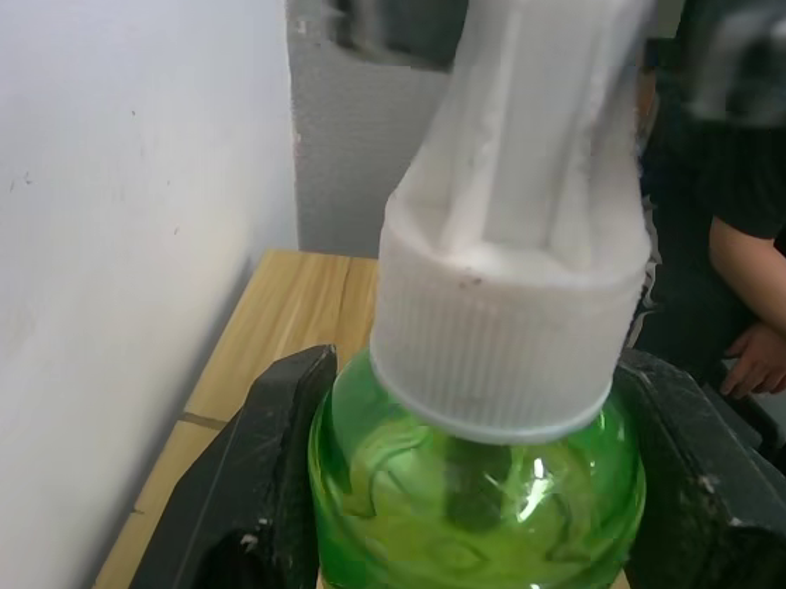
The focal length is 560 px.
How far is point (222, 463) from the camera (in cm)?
6.4
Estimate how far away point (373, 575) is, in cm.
6.4
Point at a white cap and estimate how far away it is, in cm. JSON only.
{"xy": [515, 243], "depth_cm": 5.3}
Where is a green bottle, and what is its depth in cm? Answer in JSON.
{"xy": [484, 293], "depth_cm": 5.3}
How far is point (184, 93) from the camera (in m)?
0.381
